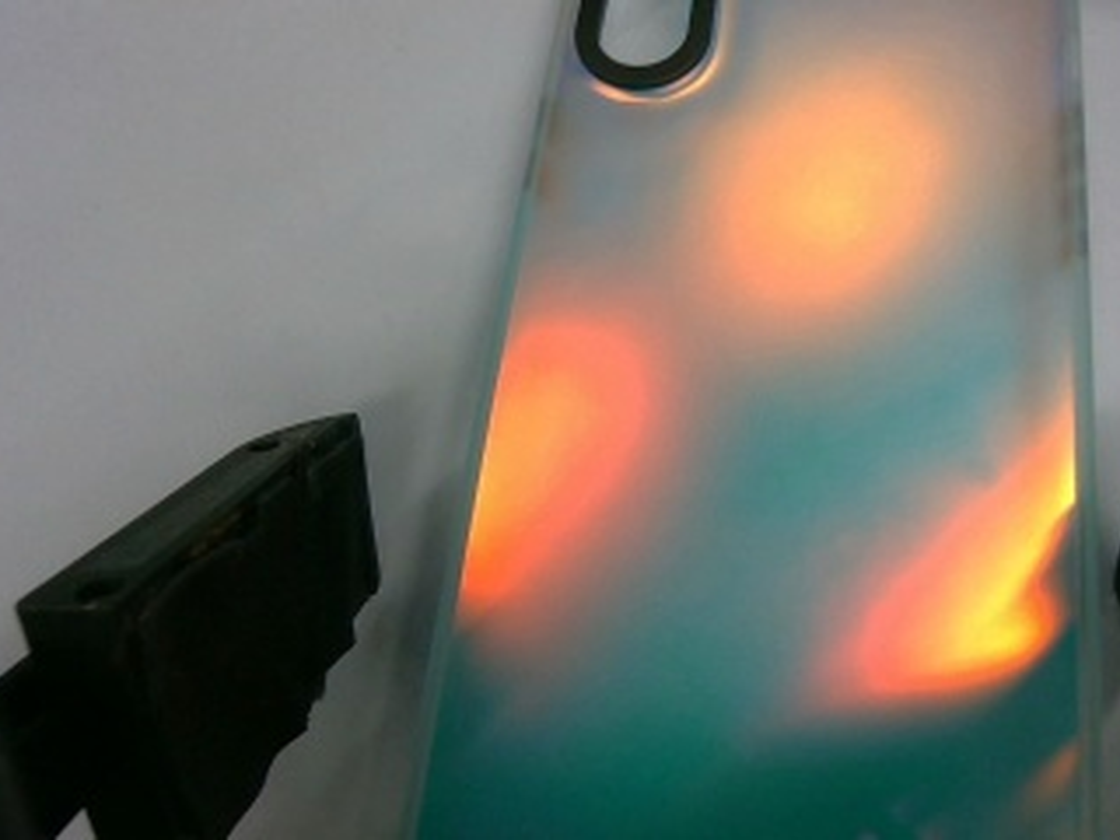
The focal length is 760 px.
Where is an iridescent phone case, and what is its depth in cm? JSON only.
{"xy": [764, 652], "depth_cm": 8.2}
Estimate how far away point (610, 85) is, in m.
0.115
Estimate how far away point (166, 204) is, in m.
0.113
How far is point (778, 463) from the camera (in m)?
0.098
